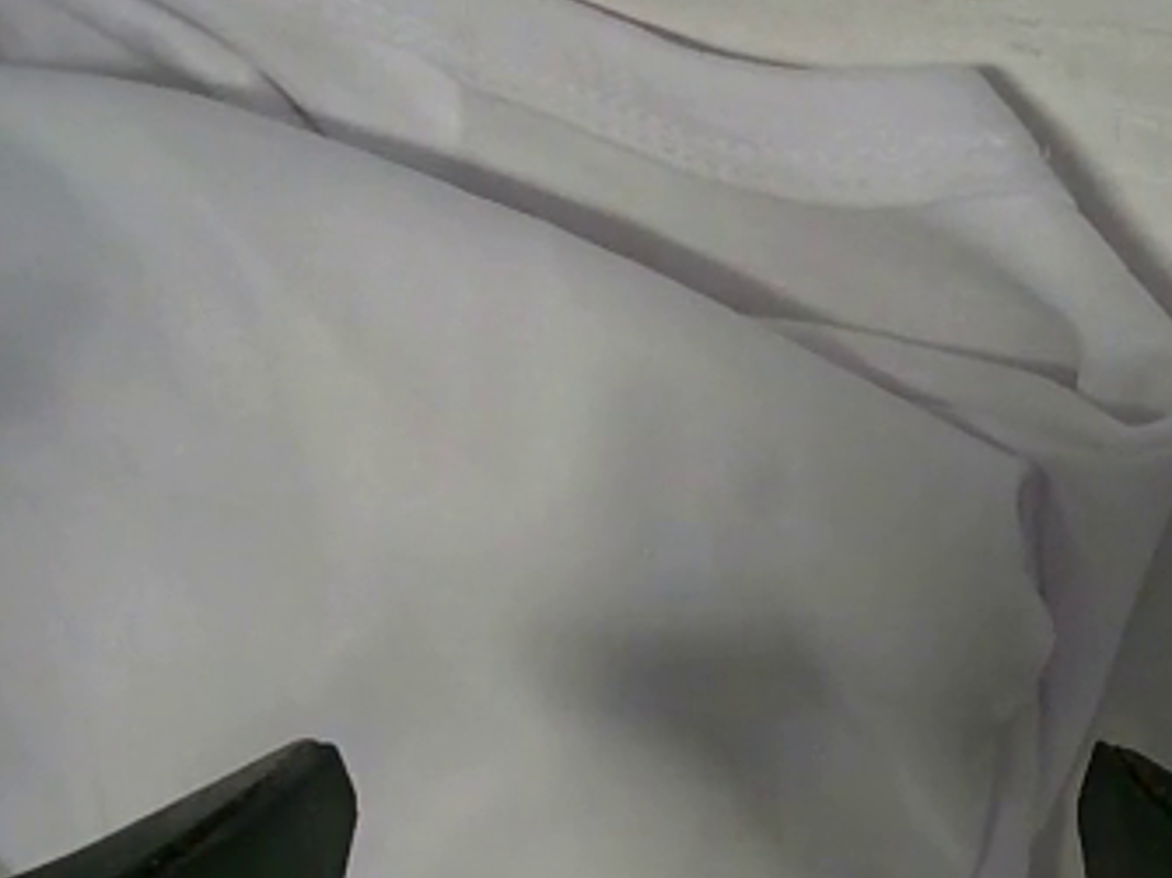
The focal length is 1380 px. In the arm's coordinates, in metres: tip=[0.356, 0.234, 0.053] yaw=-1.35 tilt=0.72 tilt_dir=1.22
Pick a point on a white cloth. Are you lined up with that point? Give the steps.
White cloth: pixel (634, 432)
Going straight down, the gripper lands at: (828, 691)
Error right in the image ≈ -0.025 m
Error up in the image ≈ 0.028 m
Image right, in the arm's axes = (cos(yaw), sin(yaw)) = (cos(-1.35), sin(-1.35)) = (0.219, -0.976)
Image up, in the arm's axes = (-sin(yaw), cos(yaw)) = (0.976, 0.219)
Move = error right · image right + error up · image up = -0.025 · (0.219, -0.976) + 0.028 · (0.976, 0.219) = (0.022, 0.031) m
New position = tip + move = (0.356, 0.234) + (0.022, 0.031) = (0.378, 0.265) m
Distance to move = √(0.022² + 0.031²) = 0.038 m
Lined up (within 0.02 m)? 0.038 ≥ 0.02, so no
